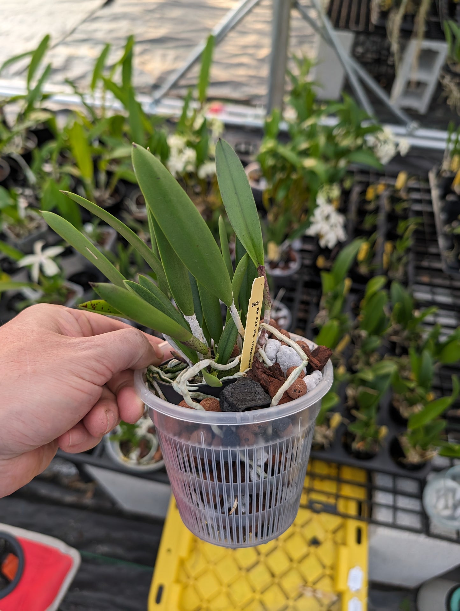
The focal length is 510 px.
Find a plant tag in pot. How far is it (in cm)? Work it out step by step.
Position in the image: (251, 324)
Endpoints: (244, 370), (261, 276)
Apparent size = sqrt((261 - 244)**2 + (370 - 276)**2) = 96 px
Real size ~ 6.1 cm
Distance = focal length * real size / apparent size = 510 * 6.1 / 96 = 32.4 cm
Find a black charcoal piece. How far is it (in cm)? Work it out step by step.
Position in the image: (243, 396)
Endpoints: (218, 398), (269, 394)
Apparent size = sqrt((269 - 218)**2 + (398 - 394)**2) = 51 px
Real size ~ 3.4 cm
Distance = focal length * real size / apparent size = 510 * 3.4 / 51 = 34.0 cm
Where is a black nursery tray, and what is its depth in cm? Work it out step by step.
Position in the image: (383, 452)
Endpoints: (312, 446), (430, 464)
Apparent size = sqrt((430 - 312)**2 + (464 - 446)**2) = 119 px
Real size ~ 15.8 cm
Distance = focal length * real size / apparent size = 510 * 15.8 / 119 = 67.7 cm
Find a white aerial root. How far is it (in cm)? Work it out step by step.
Position in the image: (194, 372)
Endpoints: (179, 392), (239, 354)
Apparent size = sqrt((239 - 179)**2 + (392 - 354)**2) = 71 px
Real size ~ 4.8 cm
Distance = focal length * real size / apparent size = 510 * 4.8 / 71 = 34.5 cm
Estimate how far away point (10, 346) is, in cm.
39.0
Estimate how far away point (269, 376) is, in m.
0.362
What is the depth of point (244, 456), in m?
0.355
